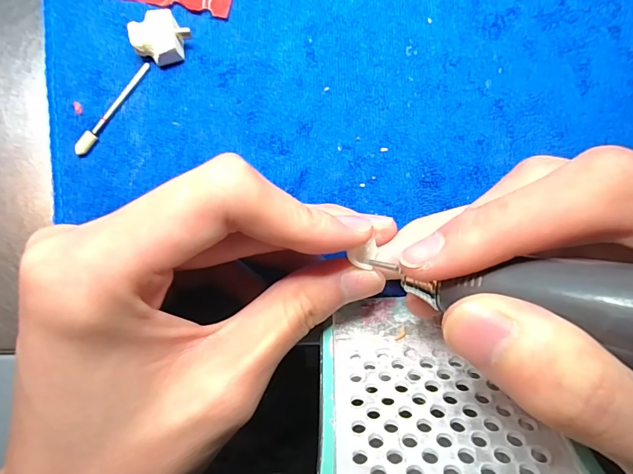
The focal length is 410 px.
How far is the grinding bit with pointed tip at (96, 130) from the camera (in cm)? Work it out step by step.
Edge pixels: (150, 63), (76, 155)
Actual size ≈ 5.0 cm
Apparent size = √((150 − 76)² + (155 − 63)²) = 118 px
Distance = focal length × actual size ÷ apparent size = 410 × 5.0 ÷ 118 = 17.4 cm
